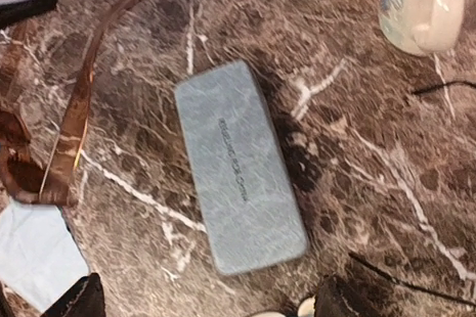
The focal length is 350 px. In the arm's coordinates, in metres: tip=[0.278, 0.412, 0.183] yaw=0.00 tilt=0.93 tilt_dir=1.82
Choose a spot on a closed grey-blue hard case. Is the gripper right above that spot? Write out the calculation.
Closed grey-blue hard case: at (238, 168)
Where the gripper would land: (283, 281)
Error right in the image ~ -0.024 m
Error up in the image ~ 0.082 m
Image right, in the arm's axes = (cos(yaw), sin(yaw)) = (cos(0.00), sin(0.00)) = (1.000, 0.000)
Image up, in the arm's axes = (-sin(yaw), cos(yaw)) = (0.000, 1.000)
Move = error right * image right + error up * image up = -0.024 * (1.000, 0.000) + 0.082 * (0.000, 1.000) = (-0.024, 0.082) m
Goal = tip + move = (0.278, 0.412) + (-0.024, 0.082) = (0.254, 0.494) m
Length of the move = sqrt((-0.024)**2 + 0.082**2) = 0.085 m
Lined up (within 0.02 m)? 0.085 >= 0.02, so no
